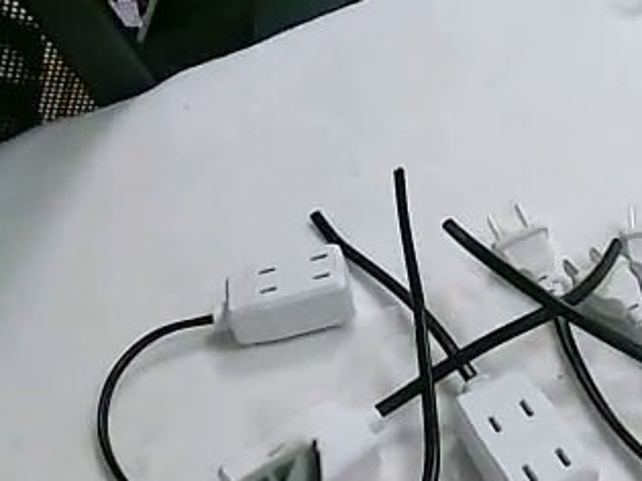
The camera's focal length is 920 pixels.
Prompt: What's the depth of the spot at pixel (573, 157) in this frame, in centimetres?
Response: 36.4

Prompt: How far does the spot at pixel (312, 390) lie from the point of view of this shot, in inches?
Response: 12.2

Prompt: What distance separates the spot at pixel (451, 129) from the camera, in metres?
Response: 0.387

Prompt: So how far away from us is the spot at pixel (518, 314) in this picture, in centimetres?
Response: 31.7

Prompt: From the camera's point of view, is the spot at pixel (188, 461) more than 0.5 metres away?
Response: Nope

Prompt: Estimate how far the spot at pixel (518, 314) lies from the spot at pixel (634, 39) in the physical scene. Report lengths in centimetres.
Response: 16.1

